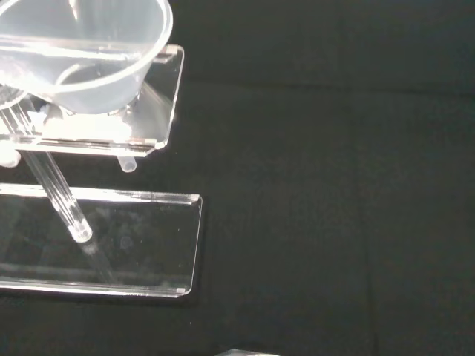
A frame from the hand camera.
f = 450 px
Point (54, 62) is 19.9 centimeters above the table.
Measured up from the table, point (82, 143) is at 17.9 centimeters.
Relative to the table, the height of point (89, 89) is 21.6 centimeters.
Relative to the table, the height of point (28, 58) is 20.6 centimeters.
